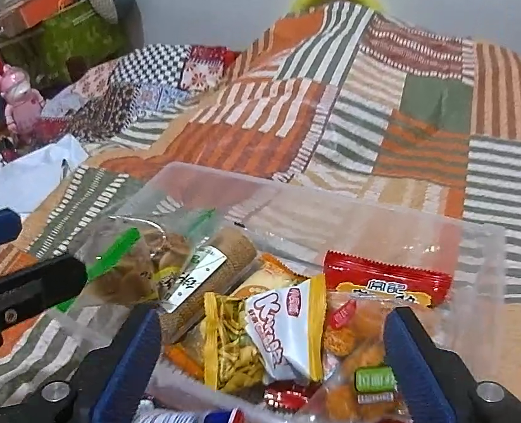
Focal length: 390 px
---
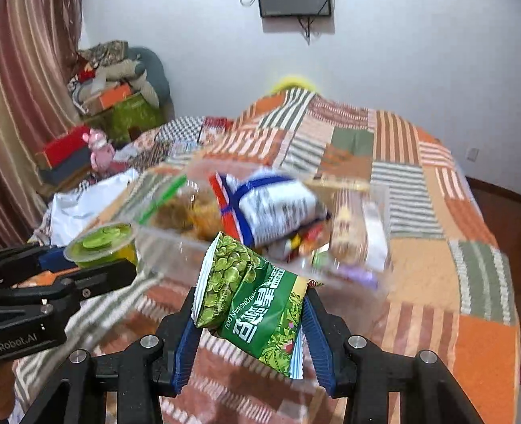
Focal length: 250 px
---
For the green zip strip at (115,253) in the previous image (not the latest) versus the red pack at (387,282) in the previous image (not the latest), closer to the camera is the green zip strip.
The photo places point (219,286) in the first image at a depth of 27.1 centimeters.
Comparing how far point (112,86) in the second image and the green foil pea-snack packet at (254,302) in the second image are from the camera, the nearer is the green foil pea-snack packet at (254,302) in the second image.
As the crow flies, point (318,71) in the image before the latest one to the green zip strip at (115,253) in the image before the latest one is 42.4 centimeters.
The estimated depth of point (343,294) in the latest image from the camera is 15.1 centimeters.
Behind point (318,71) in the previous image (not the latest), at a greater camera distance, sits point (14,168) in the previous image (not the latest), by 18.8 centimeters.
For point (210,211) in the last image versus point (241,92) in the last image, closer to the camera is point (210,211) in the last image.
